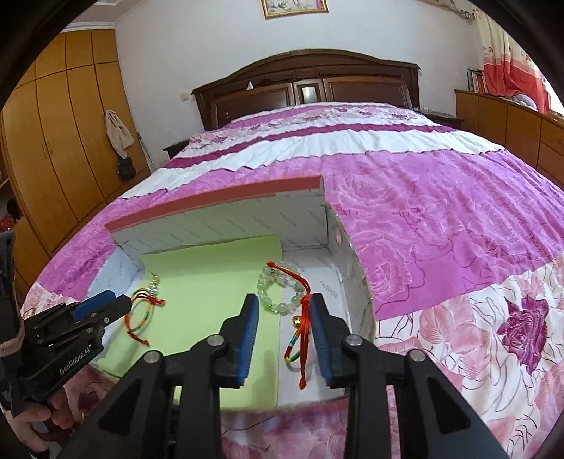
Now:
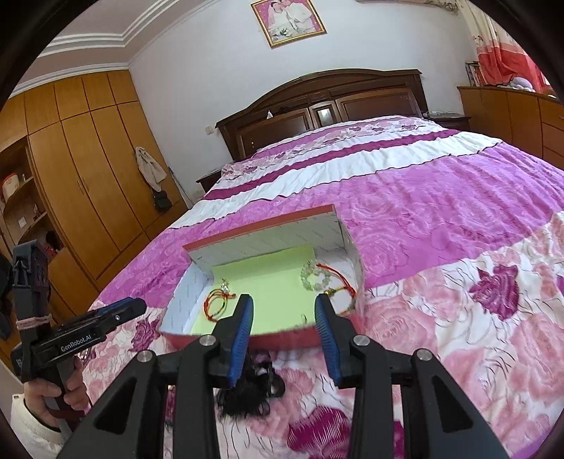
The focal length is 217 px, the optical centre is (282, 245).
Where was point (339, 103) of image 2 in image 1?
[326, 83]
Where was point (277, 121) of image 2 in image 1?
[256, 93]
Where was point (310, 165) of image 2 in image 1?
[286, 138]
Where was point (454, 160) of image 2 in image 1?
[457, 155]
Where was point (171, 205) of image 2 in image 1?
[135, 173]
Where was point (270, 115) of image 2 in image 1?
[250, 87]
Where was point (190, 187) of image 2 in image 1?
[157, 155]
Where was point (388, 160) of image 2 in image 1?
[380, 143]
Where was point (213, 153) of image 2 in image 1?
[184, 120]
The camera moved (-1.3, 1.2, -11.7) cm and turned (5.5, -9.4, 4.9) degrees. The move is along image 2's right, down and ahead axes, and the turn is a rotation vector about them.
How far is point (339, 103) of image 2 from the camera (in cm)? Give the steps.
Same point in image 1: (326, 83)
Lens distortion: too large to triangulate
Estimated depth ≈ 153.8 cm
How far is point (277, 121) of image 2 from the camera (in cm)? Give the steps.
Same point in image 1: (256, 93)
Lens distortion: too large to triangulate
Estimated depth ≈ 174.5 cm
